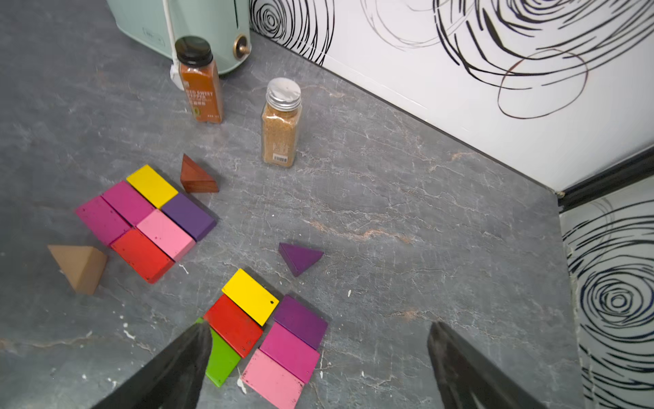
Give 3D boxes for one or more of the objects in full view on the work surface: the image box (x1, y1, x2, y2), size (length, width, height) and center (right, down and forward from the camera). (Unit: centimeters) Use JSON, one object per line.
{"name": "brown triangular block", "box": [48, 245, 107, 295], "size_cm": [5.3, 3.0, 3.0], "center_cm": [-25.5, 5.9, 23.6]}
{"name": "glass spice jar", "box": [261, 78, 302, 167], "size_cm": [4.9, 4.5, 11.5], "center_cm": [-6.5, -9.5, 32.2]}
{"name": "brown triangular block", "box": [180, 154, 219, 193], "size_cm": [5.4, 2.9, 3.0], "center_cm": [-17.8, -2.8, 30.5]}

